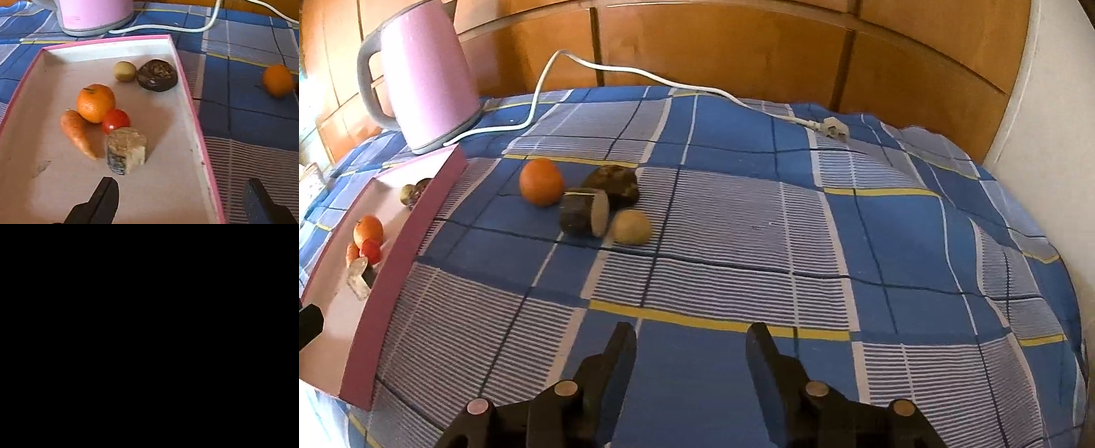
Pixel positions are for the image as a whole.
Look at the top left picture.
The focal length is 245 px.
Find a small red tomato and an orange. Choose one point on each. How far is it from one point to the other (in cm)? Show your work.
Small red tomato: pixel (115, 120), depth ≈ 21.5 cm
Orange: pixel (95, 103), depth ≈ 21.8 cm
Difference across the image ≈ 2.6 cm
Depth difference = 21.8 − 21.5 = 0.3 cm
Distance = √(difference across the image² + depth difference²) = √(2.6² + 0.3²) = 2.6 cm
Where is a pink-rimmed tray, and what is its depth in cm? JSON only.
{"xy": [199, 142], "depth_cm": 19.6}
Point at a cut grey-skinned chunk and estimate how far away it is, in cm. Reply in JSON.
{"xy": [126, 151], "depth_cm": 18.7}
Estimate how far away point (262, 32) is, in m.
0.438
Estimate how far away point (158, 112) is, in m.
0.254
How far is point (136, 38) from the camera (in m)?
0.321
